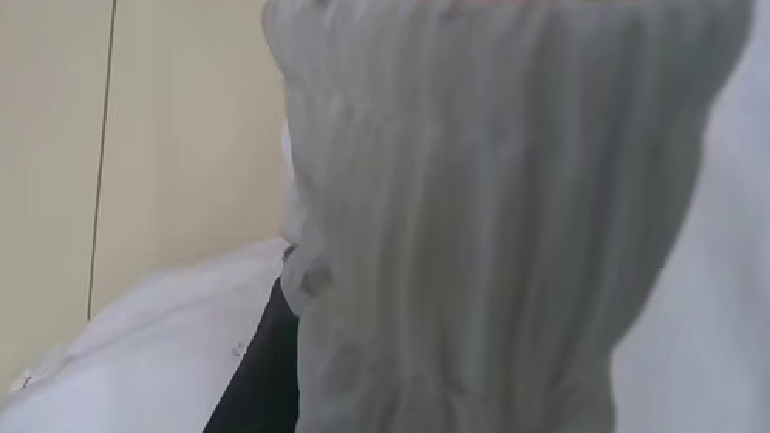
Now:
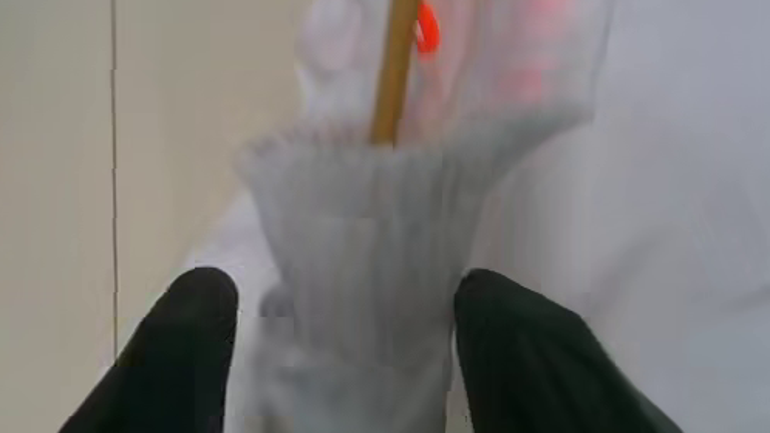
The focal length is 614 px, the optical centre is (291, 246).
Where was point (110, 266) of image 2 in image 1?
[95, 155]
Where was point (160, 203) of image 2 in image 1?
[150, 98]
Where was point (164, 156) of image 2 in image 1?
[158, 54]
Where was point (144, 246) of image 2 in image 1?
[130, 137]
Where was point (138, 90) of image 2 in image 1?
out of view
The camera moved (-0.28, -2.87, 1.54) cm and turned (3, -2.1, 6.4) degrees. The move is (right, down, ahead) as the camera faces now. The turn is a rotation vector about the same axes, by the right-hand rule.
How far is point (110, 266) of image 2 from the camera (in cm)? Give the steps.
In image 1: (95, 155)
Lens distortion: small
Corrected for the turn = (95, 155) rotated by (-3, 2.1, -6.4) degrees = (114, 209)
Shift in y = 209 - 266 = -57 px
Pixels from centre = 209 - 246 = -37 px
Depth = (focal length * move down - pixels from centre * move ahead) / shift = (614 * (-2.87) - (-37) * 1.54) / (-57) = (-1762.18 - (-56.98)) / (-57) = -1705.2 / (-57) = 29.9 cm
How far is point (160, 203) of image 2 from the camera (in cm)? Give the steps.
In image 1: (150, 98)
Lens distortion: small
Corrected for the turn = (150, 98) rotated by (-3, 2.1, -6.4) degrees = (161, 148)
Shift in y = 148 - 203 = -55 px
Pixels from centre = 148 - 246 = -98 px
Depth = (focal length * move down - pixels from centre * move ahead) / shift = (614 * (-2.87) - (-98) * 1.54) / (-55) = (-1762.18 - (-150.92)) / (-55) = -1611.26 / (-55) = 29.3 cm
